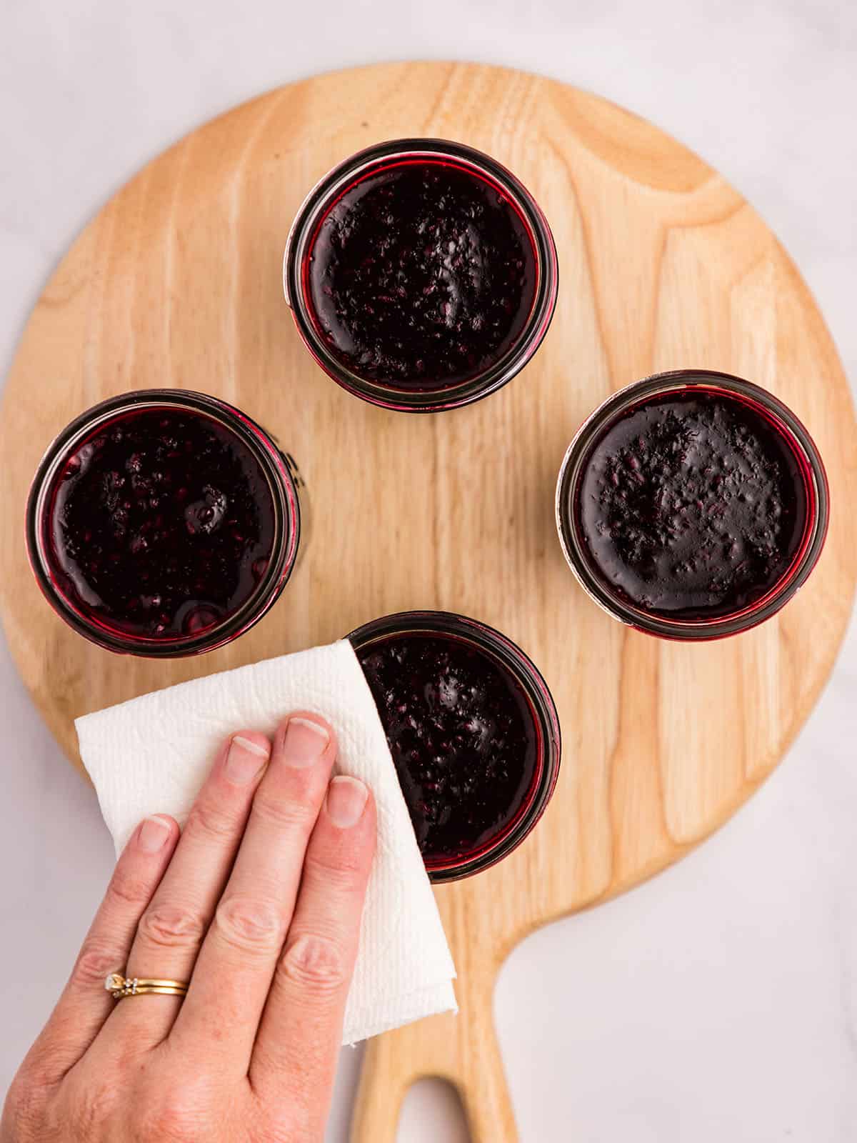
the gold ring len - 1.9 cm
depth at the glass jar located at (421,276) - 38.5 cm
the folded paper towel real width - 8.0 cm
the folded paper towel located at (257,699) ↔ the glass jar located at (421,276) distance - 11.4 cm
